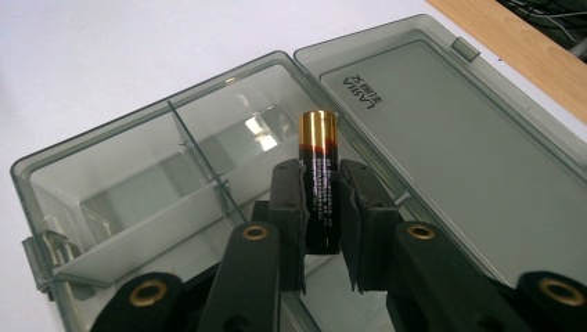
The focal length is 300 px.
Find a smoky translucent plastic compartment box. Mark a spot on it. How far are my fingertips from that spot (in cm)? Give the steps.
Where the fingertips would meet: at (316, 183), depth ≈ 11.2 cm
Smoky translucent plastic compartment box: at (139, 192), depth ≈ 15.9 cm
Forward = object depth − fingertip depth = 15.9 − 11.2 = 4.7 cm
Right of the fingertips ≈ -9.0 cm
Down from the fingertips ≈ 0.8 cm
Total distance = √(forward² + right² + down²) = √(4.7² + (-9.0)² + 0.8²) = 10.2 cm
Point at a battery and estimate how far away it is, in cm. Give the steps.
Pixel: (319, 150)
Opposite edges: (317, 111), (321, 253)
Span in the image = √((321 − 317)² + (253 − 111)²) = 142 px
True span ≈ 4.5 cm
Depth = focal length × true span ÷ span in the image = 300 × 4.5 ÷ 142 = 9.5 cm
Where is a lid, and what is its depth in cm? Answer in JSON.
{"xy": [483, 155], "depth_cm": 19.0}
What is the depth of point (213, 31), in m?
0.219
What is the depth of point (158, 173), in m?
0.165
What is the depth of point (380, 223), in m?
0.072
